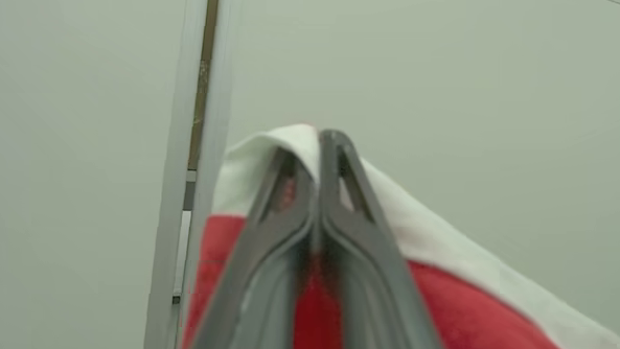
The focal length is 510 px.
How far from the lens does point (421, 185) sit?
0.910 metres

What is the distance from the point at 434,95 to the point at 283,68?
0.297 metres

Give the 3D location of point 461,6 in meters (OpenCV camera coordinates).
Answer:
(0.289, -0.320, 0.940)

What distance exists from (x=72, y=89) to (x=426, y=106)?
0.581 m

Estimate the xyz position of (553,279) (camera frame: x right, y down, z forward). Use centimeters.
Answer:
(49.0, 20.7, 105.5)

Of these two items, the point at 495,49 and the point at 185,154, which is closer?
the point at 185,154

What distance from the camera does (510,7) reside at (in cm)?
99.2

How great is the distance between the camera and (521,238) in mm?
1018

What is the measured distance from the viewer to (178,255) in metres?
0.735

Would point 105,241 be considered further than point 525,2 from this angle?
No

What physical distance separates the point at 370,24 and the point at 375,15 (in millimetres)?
20

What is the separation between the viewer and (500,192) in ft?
3.255

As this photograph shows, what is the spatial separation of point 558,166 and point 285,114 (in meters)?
0.616

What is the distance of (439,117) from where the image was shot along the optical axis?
0.926 m

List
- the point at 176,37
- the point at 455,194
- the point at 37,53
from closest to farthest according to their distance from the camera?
the point at 37,53, the point at 176,37, the point at 455,194

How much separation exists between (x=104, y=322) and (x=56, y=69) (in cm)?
34.3

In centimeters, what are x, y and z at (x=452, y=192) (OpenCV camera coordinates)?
(26.0, 2.9, 94.1)

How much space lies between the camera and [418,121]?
2.971ft

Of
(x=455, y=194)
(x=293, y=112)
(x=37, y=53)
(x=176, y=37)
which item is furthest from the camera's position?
(x=455, y=194)

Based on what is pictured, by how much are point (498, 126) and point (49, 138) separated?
780mm

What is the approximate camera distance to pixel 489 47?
3.190ft

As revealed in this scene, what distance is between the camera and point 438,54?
919 millimetres

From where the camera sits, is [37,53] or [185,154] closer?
[37,53]
